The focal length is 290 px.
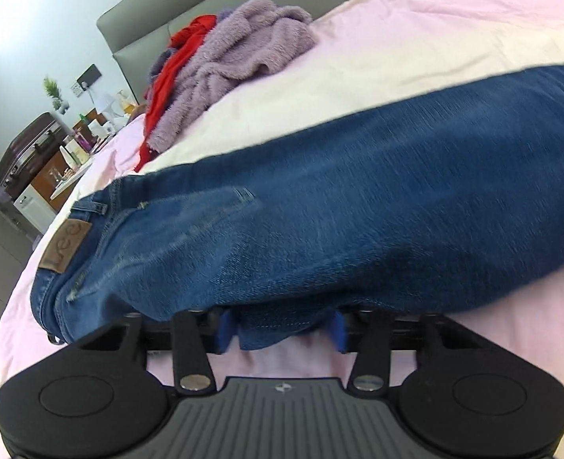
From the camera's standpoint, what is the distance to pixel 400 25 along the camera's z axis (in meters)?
0.406

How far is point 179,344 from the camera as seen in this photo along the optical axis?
0.077m

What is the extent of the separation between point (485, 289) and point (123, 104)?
1.442m

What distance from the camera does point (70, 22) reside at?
83.7cm

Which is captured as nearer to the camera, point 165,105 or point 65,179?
point 165,105

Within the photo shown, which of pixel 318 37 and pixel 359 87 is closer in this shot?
pixel 359 87

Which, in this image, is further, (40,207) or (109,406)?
(40,207)

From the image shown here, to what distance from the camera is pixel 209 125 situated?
413 mm

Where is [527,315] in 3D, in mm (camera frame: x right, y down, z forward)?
(120, 43, 101)

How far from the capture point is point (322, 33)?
1.644 feet

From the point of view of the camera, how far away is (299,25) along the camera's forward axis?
17.86 inches

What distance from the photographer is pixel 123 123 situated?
109.3 cm

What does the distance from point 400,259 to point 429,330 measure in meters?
0.042

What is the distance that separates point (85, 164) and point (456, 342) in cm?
140.9

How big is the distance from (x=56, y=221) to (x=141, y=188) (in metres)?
0.391

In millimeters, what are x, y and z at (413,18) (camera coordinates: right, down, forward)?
(252, -403, 410)

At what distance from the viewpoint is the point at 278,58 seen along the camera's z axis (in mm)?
429
